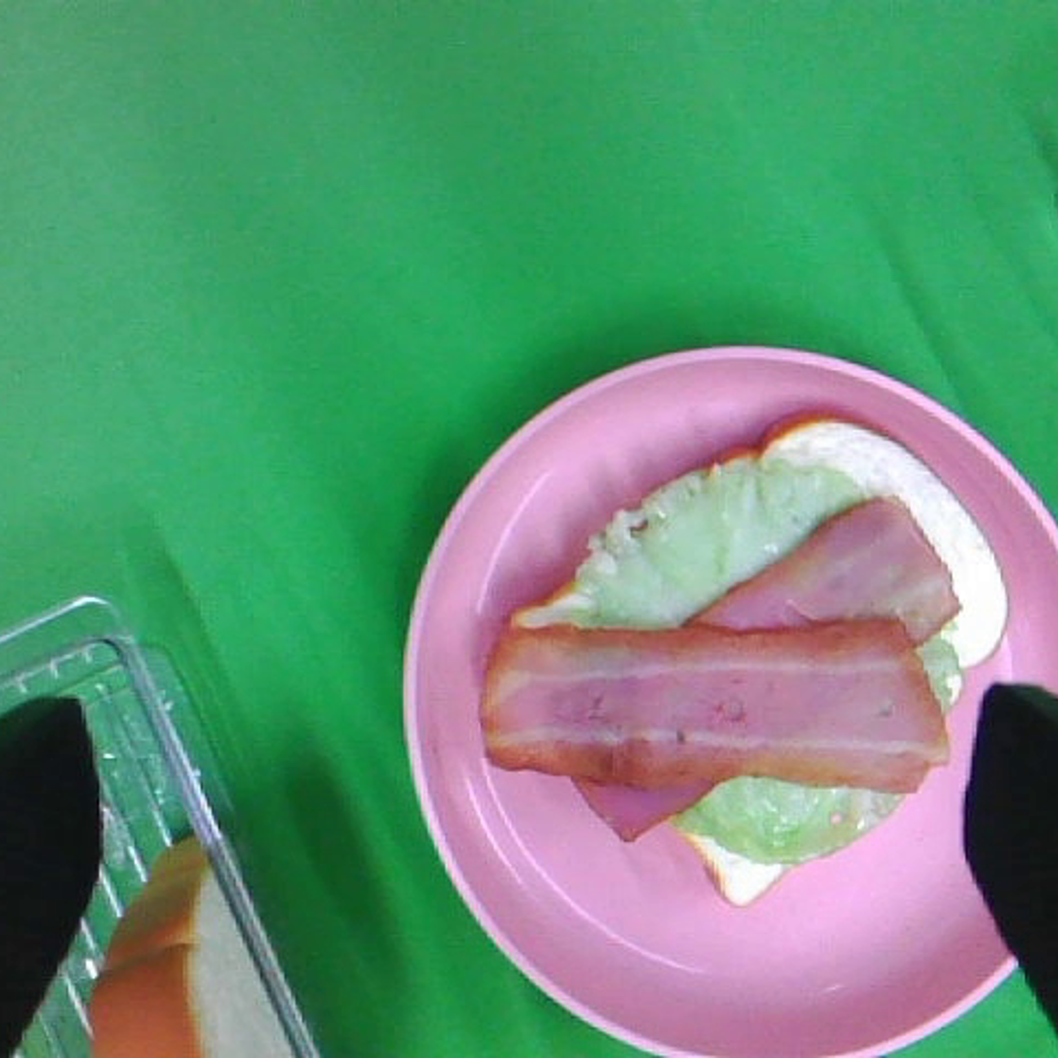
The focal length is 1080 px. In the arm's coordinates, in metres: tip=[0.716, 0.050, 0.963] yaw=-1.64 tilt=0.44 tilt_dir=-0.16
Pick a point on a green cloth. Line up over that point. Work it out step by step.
Green cloth: pixel (206, 285)
Spot straight below the gripper: (485, 636)
Error right in the image ≈ -0.093 m
Error up in the image ≈ 0.111 m
Image right, in the arm's axes = (cos(yaw), sin(yaw)) = (cos(-1.64), sin(-1.64)) = (-0.069, -0.998)
Image up, in the arm's axes = (-sin(yaw), cos(yaw)) = (0.998, -0.069)
Move = error right × image right + error up × image up = -0.093 × (-0.069, -0.998) + 0.111 × (0.998, -0.069) = (0.117, 0.085) m
New position = tip + move = (0.716, 0.050) + (0.117, 0.085) = (0.833, 0.135) m
Distance to move = √(0.117² + 0.085²) = 0.145 m
Already lined up (within 0.02 m)? 0.145 ≥ 0.02, so no
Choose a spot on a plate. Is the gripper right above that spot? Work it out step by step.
Plate: pixel (871, 946)
Spot straight below the gripper: (485, 636)
Error right in the image ≈ 0.119 m
Error up in the image ≈ -0.092 m
Image right, in the arm's axes = (cos(yaw), sin(yaw)) = (cos(-1.64), sin(-1.64)) = (-0.069, -0.998)
Image up, in the arm's axes = (-sin(yaw), cos(yaw)) = (0.998, -0.069)
Move = error right × image right + error up × image up = 0.119 × (-0.069, -0.998) + (-0.092) × (0.998, -0.069) = (-0.100, -0.112) m
New position = tip + move = (0.716, 0.050) + (-0.100, -0.112) = (0.616, -0.062) m
Distance to move = √((-0.100)² + (-0.112)²) = 0.150 m
Lined up (within 0.02 m)? 0.150 ≥ 0.02, so no
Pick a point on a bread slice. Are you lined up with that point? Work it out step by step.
Bread slice: pixel (179, 992)
Spot straight below the gripper: (485, 636)
Error right in the image ≈ -0.063 m
Error up in the image ≈ -0.064 m
Image right, in the arm's axes = (cos(yaw), sin(yaw)) = (cos(-1.64), sin(-1.64)) = (-0.069, -0.998)
Image up, in the arm's axes = (-sin(yaw), cos(yaw)) = (0.998, -0.069)
Move = error right × image right + error up × image up = -0.063 × (-0.069, -0.998) + (-0.064) × (0.998, -0.069) = (-0.060, 0.067) m
New position = tip + move = (0.716, 0.050) + (-0.060, 0.067) = (0.656, 0.117) m
Distance to move = √((-0.060)² + 0.067²) = 0.090 m
Lined up (within 0.02 m)? 0.090 ≥ 0.02, so no
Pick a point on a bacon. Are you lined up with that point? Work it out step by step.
Bacon: pixel (823, 704)
Spot straight below the gripper: (485, 636)
Error right in the image ≈ 0.098 m
Error up in the image ≈ -0.017 m
Image right, in the arm's axes = (cos(yaw), sin(yaw)) = (cos(-1.64), sin(-1.64)) = (-0.069, -0.998)
Image up, in the arm's axes = (-sin(yaw), cos(yaw)) = (0.998, -0.069)
Move = error right × image right + error up × image up = 0.098 × (-0.069, -0.998) + (-0.017) × (0.998, -0.069) = (-0.024, -0.097) m
New position = tip + move = (0.716, 0.050) + (-0.024, -0.097) = (0.692, -0.047) m
Distance to move = √((-0.024)² + (-0.097)²) = 0.100 m
Lined up (within 0.02 m)? 0.100 ≥ 0.02, so no
